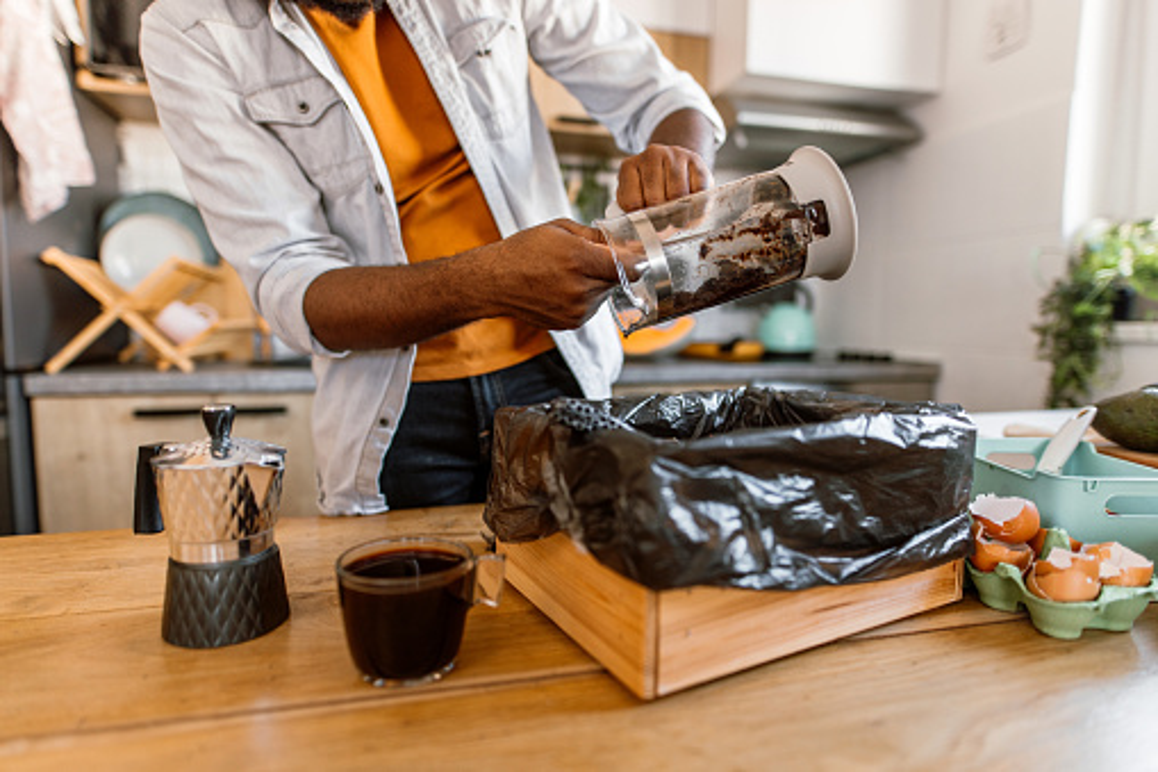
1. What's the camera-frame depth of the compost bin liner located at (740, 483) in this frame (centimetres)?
51.3cm
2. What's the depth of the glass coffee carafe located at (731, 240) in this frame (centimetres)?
66.2cm
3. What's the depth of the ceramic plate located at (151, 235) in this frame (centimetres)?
184.4cm
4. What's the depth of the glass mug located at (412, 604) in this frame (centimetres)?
50.1cm
